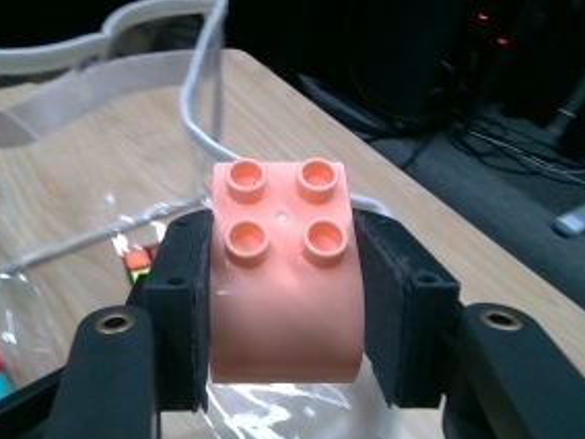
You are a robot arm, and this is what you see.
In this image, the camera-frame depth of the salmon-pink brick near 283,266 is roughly ten centimetres.
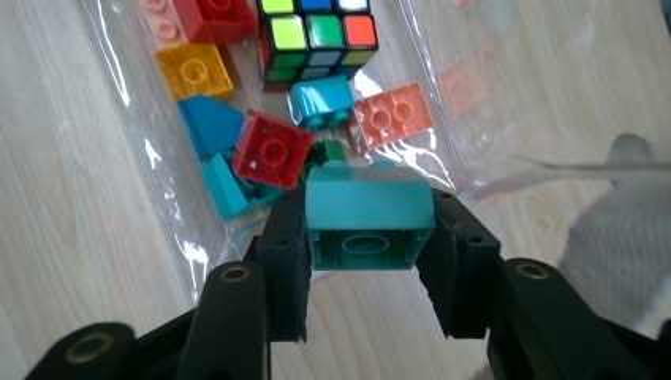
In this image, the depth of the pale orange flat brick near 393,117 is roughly twenty-one centimetres.
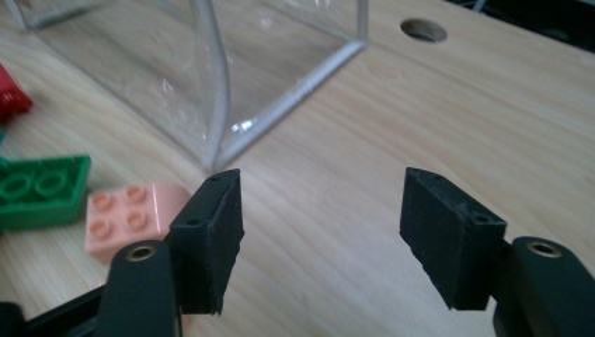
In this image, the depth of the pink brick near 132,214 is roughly fifteen centimetres.
